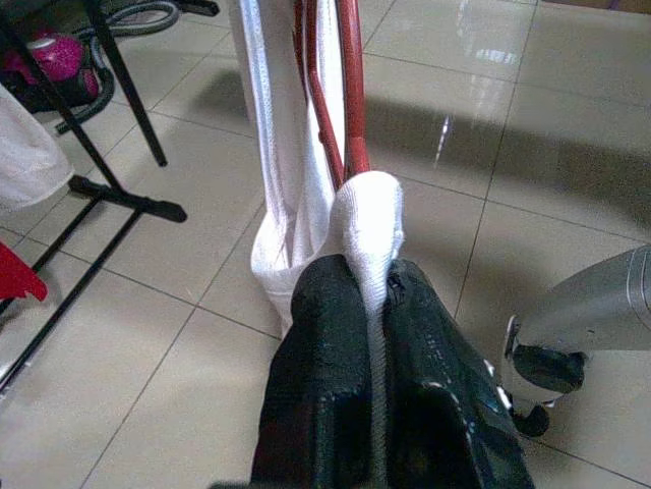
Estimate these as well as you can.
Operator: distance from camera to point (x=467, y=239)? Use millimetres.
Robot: 1034 millimetres.
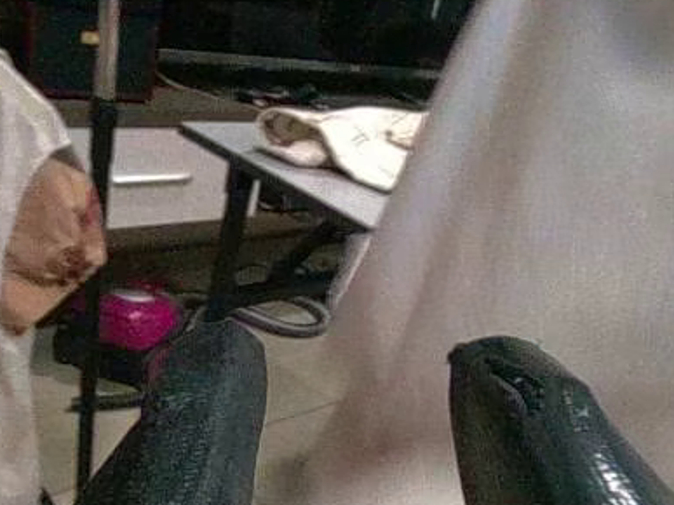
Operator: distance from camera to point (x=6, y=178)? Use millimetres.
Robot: 616 millimetres.
